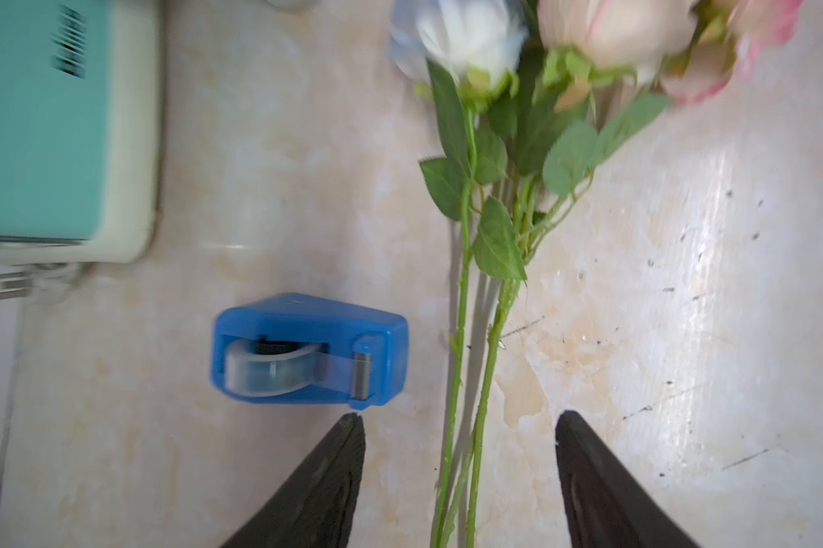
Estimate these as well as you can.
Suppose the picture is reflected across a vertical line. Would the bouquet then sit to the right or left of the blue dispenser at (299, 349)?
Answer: left
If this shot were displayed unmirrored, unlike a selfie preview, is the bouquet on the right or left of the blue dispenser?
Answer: right
